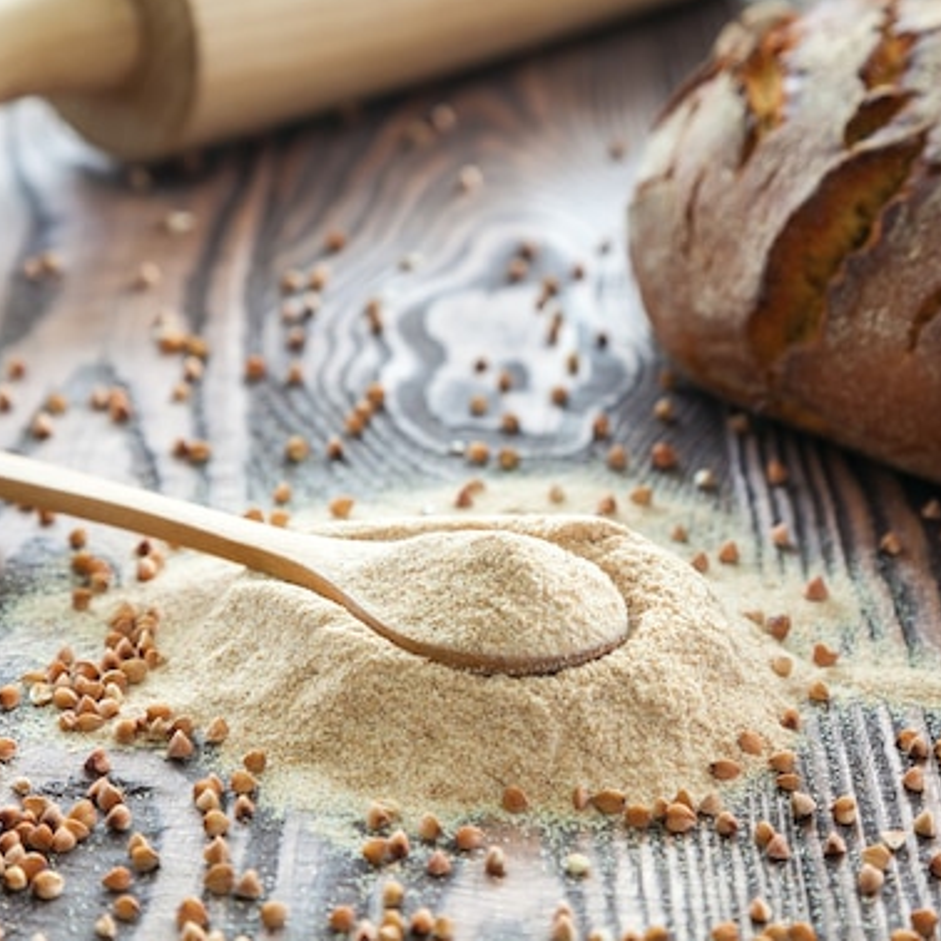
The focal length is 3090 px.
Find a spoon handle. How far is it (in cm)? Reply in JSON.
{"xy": [73, 494], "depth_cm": 55.3}
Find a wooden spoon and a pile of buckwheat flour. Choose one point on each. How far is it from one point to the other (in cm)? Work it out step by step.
Wooden spoon: at (297, 558), depth ≈ 52.5 cm
Pile of buckwheat flour: at (459, 715), depth ≈ 49.5 cm
Difference across the image ≈ 3.6 cm
Depth difference = 52.5 - 49.5 = 3.0 cm
Total distance = √(difference across the image² + depth difference²) = √(3.6² + 3.0²) = 4.7 cm
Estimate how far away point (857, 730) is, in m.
0.513
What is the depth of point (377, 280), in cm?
67.3
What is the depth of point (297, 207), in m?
0.708
